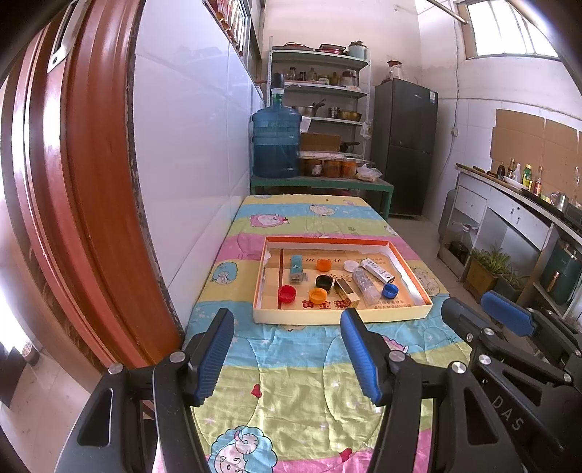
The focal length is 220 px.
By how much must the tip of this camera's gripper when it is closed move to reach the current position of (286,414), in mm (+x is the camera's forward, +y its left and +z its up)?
(78, 3, -150)

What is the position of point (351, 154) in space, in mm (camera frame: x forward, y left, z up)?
(2085, -651, 1026)

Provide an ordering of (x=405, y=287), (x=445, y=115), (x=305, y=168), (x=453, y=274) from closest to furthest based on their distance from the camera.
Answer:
(x=405, y=287) < (x=305, y=168) < (x=453, y=274) < (x=445, y=115)

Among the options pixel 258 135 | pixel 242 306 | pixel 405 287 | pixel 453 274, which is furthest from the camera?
pixel 453 274

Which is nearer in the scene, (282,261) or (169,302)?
(169,302)

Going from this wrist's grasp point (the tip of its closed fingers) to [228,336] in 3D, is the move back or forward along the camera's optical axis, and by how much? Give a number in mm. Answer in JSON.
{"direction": "back", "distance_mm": 20}

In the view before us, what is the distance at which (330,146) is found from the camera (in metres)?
1.202

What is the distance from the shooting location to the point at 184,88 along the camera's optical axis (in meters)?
0.250

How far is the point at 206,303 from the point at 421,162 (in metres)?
2.396

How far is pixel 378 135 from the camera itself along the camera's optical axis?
1934 mm

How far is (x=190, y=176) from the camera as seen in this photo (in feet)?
1.119

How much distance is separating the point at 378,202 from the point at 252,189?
1.591m

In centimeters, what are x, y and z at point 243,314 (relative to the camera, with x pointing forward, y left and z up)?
(34.3, 7.2, -9.7)

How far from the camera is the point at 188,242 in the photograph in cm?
35.0

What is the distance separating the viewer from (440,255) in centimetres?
148.0

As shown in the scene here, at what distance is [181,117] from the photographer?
10.51 inches

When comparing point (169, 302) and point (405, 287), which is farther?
point (405, 287)

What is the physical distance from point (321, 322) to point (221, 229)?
0.357 meters

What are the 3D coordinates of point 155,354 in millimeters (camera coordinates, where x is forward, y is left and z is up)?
(228, 170, -128)

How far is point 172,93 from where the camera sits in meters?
0.219

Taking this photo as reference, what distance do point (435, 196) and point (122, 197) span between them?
8.701ft

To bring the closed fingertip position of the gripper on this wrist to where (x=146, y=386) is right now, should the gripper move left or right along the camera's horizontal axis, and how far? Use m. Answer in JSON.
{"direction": "left", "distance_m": 0.053}

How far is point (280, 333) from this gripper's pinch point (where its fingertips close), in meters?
0.199

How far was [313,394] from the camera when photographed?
233 mm

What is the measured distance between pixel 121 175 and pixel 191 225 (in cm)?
19.7

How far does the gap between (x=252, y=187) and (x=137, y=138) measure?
1004 mm

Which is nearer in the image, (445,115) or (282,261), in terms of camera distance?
(282,261)
